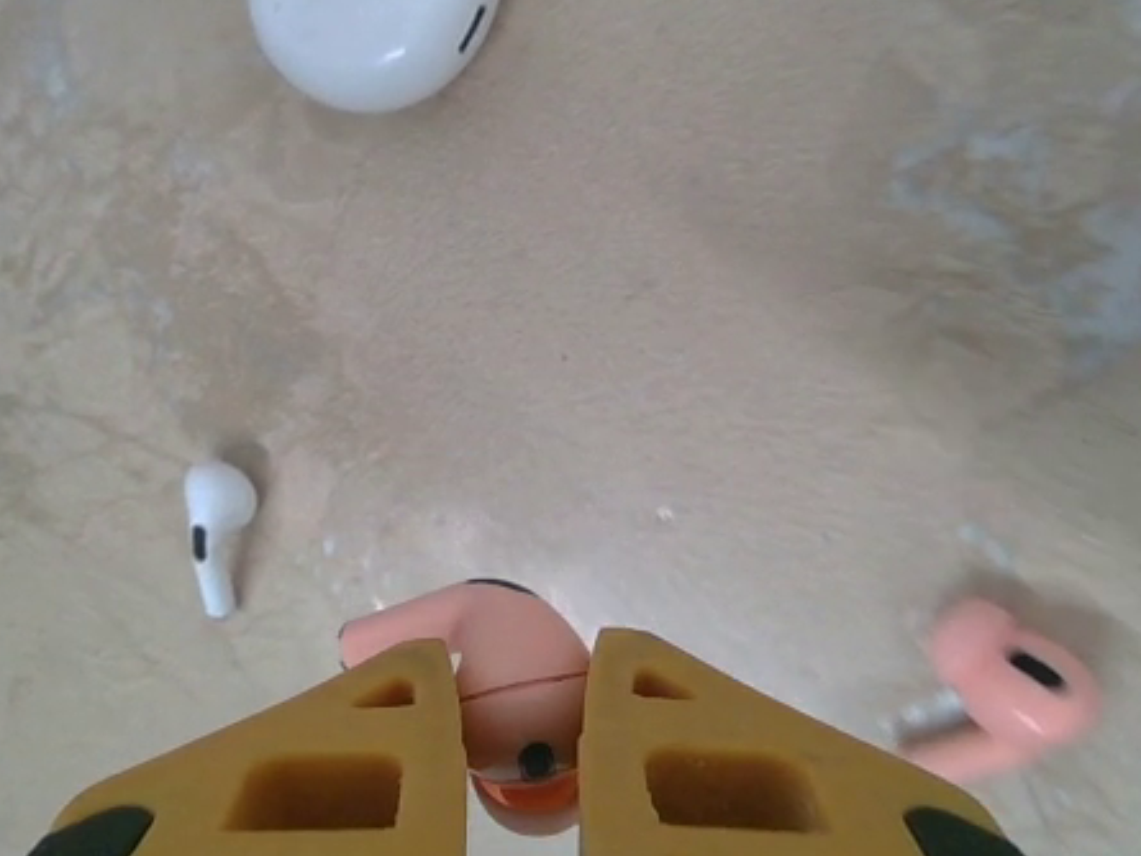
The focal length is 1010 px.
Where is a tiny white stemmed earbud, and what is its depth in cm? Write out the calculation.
Position in the image: (224, 498)
Edges: (221, 462), (221, 616)
Size in pixels = 616 - 462 = 154 px
True size ≈ 3.3 cm
Depth = focal length * true size / size in pixels = 1010 * 3.3 / 154 = 21.6 cm
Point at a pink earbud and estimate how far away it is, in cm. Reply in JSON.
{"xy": [1026, 693], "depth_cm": 13.2}
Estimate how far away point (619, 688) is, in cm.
8.2
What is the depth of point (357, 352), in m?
0.198
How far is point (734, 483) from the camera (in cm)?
16.3
